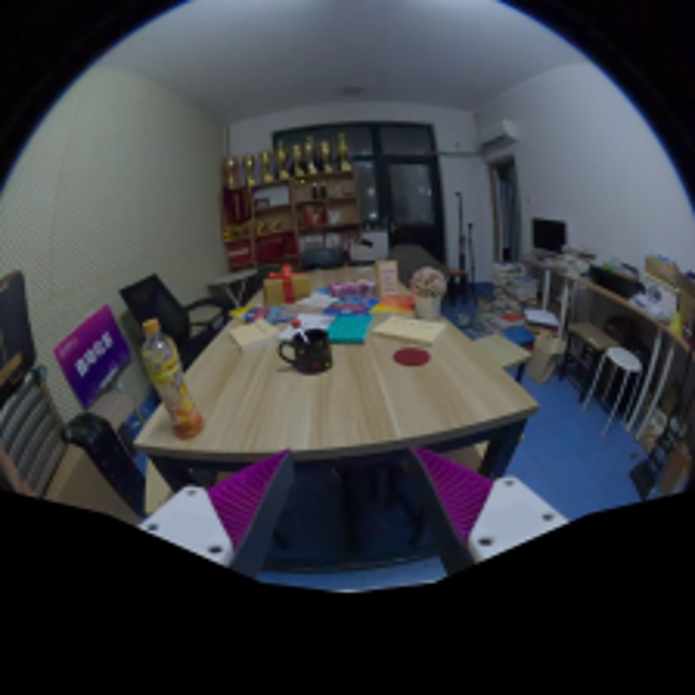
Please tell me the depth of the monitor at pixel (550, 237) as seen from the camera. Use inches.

80.5 in.

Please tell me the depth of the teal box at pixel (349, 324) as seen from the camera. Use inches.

34.2 in.

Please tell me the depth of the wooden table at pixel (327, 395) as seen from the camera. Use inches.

21.8 in.

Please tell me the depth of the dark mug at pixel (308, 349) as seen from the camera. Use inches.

24.1 in.

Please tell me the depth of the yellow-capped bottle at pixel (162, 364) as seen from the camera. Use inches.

14.5 in.

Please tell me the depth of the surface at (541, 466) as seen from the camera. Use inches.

41.2 in.

